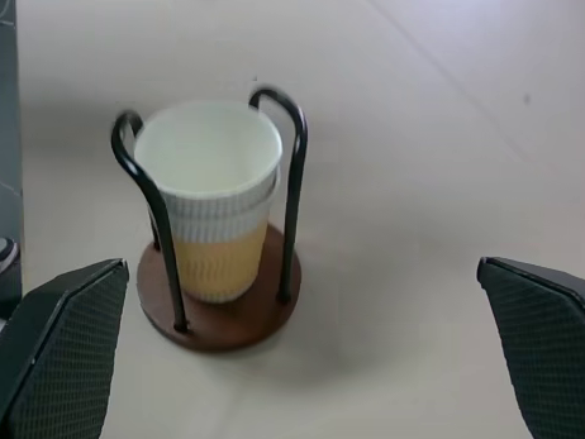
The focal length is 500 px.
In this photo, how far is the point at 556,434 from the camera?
8.1 centimetres

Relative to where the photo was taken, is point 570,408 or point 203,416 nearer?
point 570,408

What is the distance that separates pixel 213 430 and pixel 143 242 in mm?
135

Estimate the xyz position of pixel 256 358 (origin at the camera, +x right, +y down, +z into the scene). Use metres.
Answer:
(-0.021, 0.082, 0.292)

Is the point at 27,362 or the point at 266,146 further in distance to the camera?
the point at 266,146

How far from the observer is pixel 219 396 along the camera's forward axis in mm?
275

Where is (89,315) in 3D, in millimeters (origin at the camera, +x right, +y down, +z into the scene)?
(-33, 16, 79)

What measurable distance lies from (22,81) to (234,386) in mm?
351

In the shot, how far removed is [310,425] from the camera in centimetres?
27.1

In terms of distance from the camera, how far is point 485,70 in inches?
19.49

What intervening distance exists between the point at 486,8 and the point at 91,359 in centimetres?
61.2

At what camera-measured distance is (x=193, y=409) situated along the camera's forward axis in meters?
0.27

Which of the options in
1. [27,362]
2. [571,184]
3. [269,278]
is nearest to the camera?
[27,362]

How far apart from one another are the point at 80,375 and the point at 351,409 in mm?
230

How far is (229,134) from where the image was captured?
254 millimetres

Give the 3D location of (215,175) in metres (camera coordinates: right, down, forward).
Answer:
(-0.039, -0.022, 0.250)

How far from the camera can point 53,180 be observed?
14.48 inches

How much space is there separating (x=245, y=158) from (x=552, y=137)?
0.31 meters

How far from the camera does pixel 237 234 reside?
0.26 m

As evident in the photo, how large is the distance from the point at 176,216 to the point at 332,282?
0.417 feet

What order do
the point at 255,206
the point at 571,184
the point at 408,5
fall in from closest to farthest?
the point at 255,206 < the point at 571,184 < the point at 408,5

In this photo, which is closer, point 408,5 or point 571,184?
point 571,184

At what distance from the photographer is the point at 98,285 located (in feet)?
0.28
